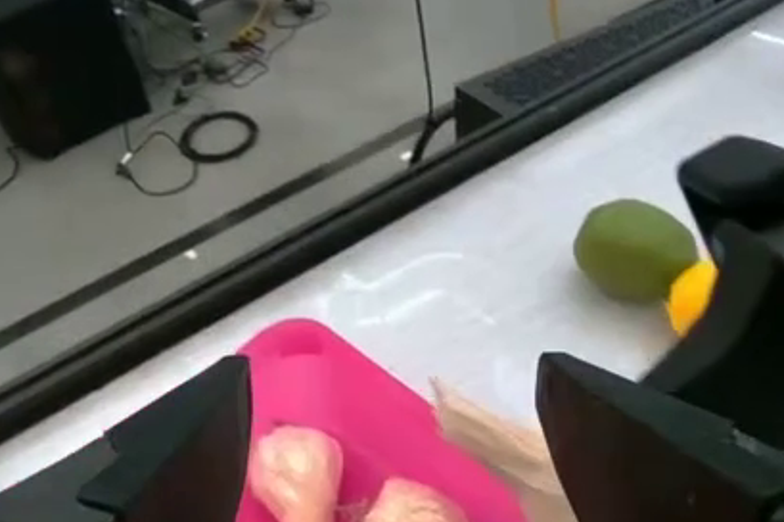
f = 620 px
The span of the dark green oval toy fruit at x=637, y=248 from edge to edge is 5 cm.
